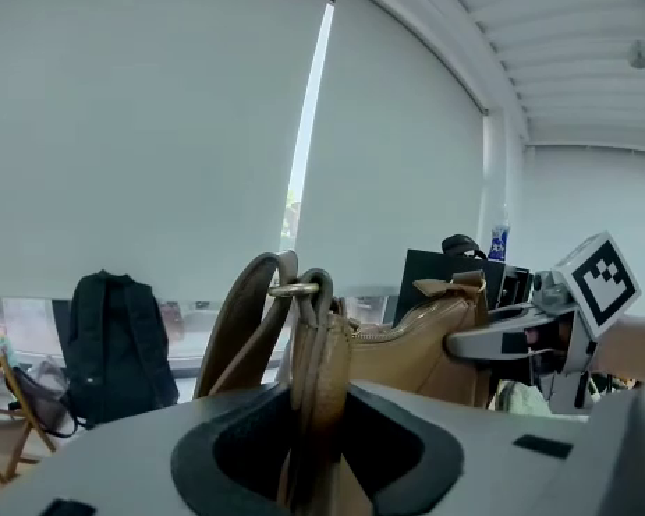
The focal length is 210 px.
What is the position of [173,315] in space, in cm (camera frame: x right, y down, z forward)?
(-79.2, 29.7, 94.0)

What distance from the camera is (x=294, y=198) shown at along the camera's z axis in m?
0.806

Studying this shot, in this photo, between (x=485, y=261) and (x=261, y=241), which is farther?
(x=261, y=241)

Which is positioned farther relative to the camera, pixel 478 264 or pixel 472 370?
pixel 478 264

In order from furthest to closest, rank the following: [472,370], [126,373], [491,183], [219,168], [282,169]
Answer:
[491,183]
[282,169]
[219,168]
[126,373]
[472,370]

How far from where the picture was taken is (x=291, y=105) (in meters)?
0.742

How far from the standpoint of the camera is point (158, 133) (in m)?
0.525

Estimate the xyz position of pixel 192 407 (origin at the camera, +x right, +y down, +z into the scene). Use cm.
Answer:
(-4.9, 5.6, 6.0)

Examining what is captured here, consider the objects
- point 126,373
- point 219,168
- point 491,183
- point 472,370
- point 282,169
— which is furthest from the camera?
point 491,183

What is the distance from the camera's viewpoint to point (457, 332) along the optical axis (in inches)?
6.97

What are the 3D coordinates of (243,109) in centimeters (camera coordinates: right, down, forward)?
(-27.9, -54.4, 65.6)

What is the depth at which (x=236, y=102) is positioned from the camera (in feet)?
2.095

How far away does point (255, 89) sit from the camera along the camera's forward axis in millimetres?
662

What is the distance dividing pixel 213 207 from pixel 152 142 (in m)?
0.302

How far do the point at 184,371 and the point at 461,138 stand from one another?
2.325 meters

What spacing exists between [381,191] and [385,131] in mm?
318

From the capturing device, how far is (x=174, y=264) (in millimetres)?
621

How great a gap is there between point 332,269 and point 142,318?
727mm

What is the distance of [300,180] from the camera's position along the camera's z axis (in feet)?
2.636

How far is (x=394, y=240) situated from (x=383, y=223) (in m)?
0.126

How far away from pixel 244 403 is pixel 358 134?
1.056 meters

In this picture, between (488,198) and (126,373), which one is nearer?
(126,373)

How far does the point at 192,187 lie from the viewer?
620mm
